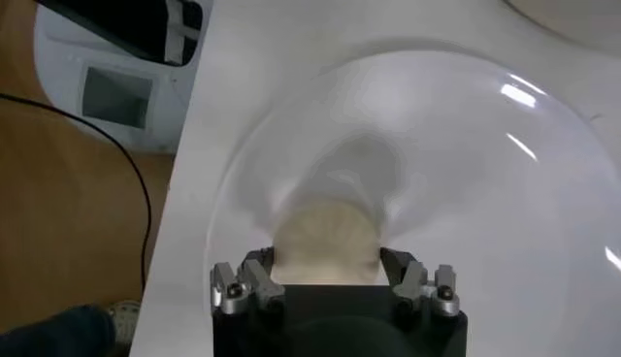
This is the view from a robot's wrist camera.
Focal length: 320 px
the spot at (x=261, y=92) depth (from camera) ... 26.0 centimeters.
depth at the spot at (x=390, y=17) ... 26.4 centimeters.
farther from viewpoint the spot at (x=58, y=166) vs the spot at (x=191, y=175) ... The spot at (x=58, y=166).
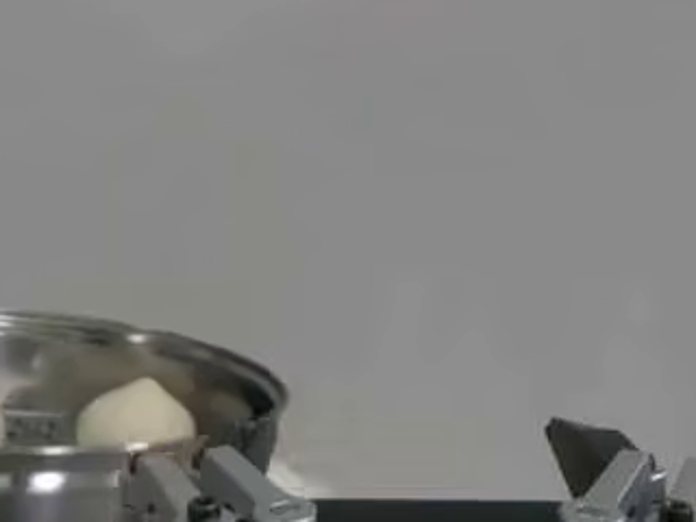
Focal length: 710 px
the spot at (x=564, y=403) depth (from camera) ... 55.4 centimeters.
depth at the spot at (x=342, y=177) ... 63.3 centimeters.
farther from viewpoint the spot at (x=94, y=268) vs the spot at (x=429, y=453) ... The spot at (x=94, y=268).
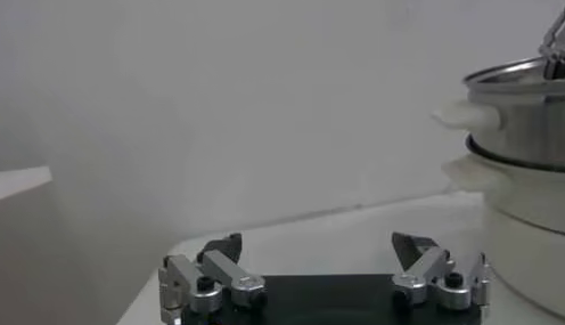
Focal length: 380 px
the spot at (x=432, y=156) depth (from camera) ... 65.7 centimeters.
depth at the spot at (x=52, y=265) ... 76.2 centimeters.
